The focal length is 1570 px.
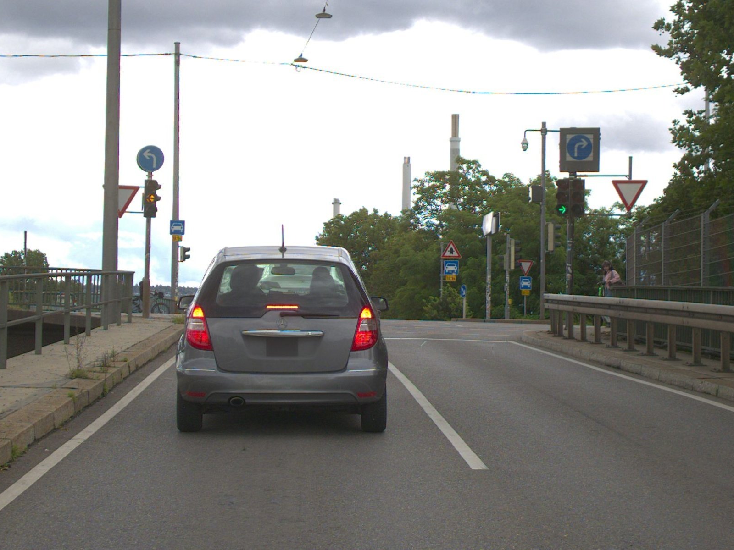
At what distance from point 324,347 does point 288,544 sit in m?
4.41

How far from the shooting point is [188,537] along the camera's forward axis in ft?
27.4

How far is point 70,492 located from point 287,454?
250 cm

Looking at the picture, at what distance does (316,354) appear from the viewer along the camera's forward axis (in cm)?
1236

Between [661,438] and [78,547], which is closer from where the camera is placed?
[78,547]

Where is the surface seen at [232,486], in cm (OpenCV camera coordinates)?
(-86, 135, 1004)

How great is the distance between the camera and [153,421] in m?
13.8

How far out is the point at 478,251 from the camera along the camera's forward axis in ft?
260

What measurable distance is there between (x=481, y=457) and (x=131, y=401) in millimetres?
4989

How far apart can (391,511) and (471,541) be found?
103 centimetres

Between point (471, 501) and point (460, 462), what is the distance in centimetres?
174

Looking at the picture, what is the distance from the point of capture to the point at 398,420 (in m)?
14.2

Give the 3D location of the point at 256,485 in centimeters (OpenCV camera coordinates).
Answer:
(-71, 134, 1009)

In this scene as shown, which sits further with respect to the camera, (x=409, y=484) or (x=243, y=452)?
(x=243, y=452)

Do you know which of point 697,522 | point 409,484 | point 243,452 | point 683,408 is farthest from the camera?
point 683,408

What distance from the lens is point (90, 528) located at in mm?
8465

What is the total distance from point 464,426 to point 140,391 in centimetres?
429

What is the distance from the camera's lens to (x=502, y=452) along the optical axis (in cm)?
1204

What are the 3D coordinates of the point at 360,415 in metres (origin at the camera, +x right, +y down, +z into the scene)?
(-0.05, 1.12, 12.71)

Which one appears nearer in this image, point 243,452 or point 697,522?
point 697,522

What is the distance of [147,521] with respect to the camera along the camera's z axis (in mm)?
8670

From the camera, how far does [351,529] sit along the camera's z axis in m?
8.52

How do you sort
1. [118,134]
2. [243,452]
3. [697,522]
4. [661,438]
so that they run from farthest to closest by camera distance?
[118,134], [661,438], [243,452], [697,522]
